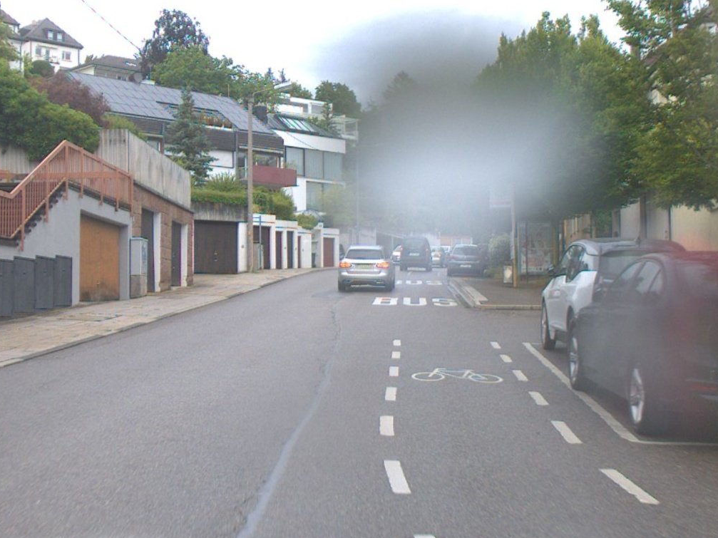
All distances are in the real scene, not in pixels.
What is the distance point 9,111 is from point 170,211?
22.1 feet

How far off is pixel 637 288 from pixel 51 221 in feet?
53.4

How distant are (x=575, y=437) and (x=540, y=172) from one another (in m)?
23.3

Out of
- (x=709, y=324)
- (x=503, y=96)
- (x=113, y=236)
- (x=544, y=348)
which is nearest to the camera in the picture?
(x=709, y=324)

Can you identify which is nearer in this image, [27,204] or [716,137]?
[716,137]

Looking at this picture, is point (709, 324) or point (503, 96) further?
point (503, 96)

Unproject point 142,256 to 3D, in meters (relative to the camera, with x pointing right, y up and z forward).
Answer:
(-5.92, 0.33, 31.33)

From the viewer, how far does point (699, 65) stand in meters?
17.5

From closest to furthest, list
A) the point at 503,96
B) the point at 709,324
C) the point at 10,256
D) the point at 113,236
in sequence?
1. the point at 709,324
2. the point at 10,256
3. the point at 113,236
4. the point at 503,96

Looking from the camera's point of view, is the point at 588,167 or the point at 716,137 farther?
the point at 588,167

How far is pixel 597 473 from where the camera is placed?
7.76m

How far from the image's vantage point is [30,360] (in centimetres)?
1533

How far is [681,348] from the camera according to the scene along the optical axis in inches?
346

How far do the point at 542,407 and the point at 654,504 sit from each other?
13.3ft

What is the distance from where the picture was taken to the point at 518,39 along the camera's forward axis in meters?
40.7

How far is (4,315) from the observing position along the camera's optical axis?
21.4 metres

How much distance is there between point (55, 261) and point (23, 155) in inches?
271

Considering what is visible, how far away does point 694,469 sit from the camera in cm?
806

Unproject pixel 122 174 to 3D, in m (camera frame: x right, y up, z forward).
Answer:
(-6.29, 2.41, 30.41)

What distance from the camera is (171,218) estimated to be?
1431 inches

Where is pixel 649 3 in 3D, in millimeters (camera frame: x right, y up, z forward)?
(4686, 4089, 18569)

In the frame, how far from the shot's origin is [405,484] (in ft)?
23.7

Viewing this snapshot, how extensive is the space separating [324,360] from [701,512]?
8.29m
